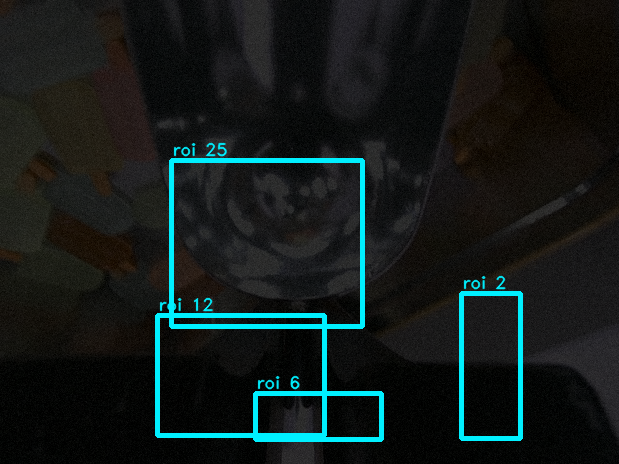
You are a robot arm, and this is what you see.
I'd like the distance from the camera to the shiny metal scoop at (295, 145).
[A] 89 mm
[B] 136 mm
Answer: [A]
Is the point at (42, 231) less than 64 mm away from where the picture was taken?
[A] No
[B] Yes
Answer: [A]
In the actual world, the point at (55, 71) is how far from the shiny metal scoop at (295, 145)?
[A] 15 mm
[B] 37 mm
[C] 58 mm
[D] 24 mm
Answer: [C]
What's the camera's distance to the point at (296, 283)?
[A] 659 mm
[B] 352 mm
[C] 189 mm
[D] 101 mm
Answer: [D]
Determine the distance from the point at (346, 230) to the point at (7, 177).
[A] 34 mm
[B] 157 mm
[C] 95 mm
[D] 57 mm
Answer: [C]
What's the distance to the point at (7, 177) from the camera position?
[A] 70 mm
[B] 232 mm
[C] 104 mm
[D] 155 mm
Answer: [C]
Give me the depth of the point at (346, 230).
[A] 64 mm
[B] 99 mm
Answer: [B]
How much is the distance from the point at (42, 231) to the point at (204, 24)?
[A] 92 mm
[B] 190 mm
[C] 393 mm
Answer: [A]
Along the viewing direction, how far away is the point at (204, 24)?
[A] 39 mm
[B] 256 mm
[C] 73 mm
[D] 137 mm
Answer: [C]
